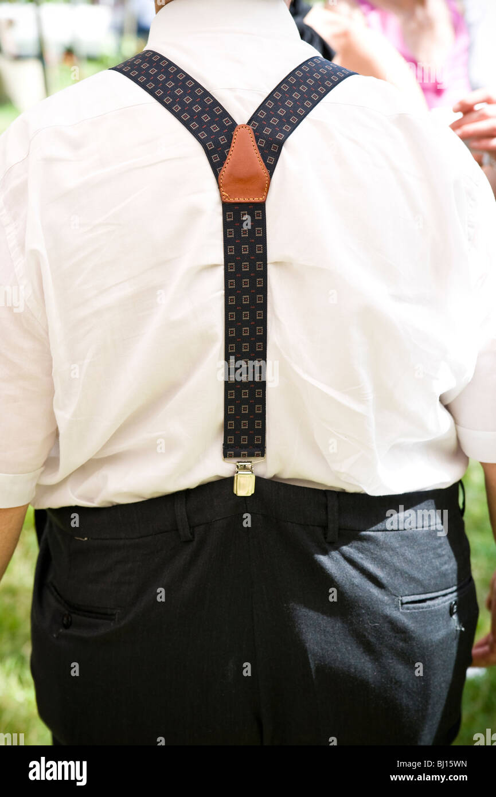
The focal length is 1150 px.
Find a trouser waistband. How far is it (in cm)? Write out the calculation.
Position in the image: (266, 505)
Endpoints: (49, 515), (464, 502)
Apparent span = sqrt((464 - 49)^2 + (515 - 502)^2) = 415 px
Actual span: about 38.3 cm
Distance from the camera = focal length * actual span / apparent span = 1150 * 38.3 / 415 = 106.1 cm
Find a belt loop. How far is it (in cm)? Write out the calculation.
Position in the image: (332, 516)
Endpoints: (332, 490), (332, 542)
Apparent span = 542 - 490 = 52 px
Actual span: about 4.7 cm
Distance from the camera = focal length * actual span / apparent span = 1150 * 4.7 / 52 = 103.9 cm
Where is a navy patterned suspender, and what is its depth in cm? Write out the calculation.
Position in the image: (238, 222)
Endpoints: (194, 79), (251, 490)
Apparent span = sqrt((251 - 194)^2 + (490 - 79)^2) = 415 px
Actual span: about 35.6 cm
Distance from the camera = focal length * actual span / apparent span = 1150 * 35.6 / 415 = 98.7 cm
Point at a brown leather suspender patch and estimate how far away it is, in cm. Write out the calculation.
Position in the image: (244, 170)
Endpoints: (243, 200), (244, 124)
Apparent span = sqrt((244 - 243)^2 + (200 - 124)^2) = 76 px
Actual span: about 6.4 cm
Distance from the camera = focal length * actual span / apparent span = 1150 * 6.4 / 76 = 96.8 cm
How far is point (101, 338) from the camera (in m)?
0.994
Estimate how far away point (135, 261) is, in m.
0.975
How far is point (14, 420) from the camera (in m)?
1.032
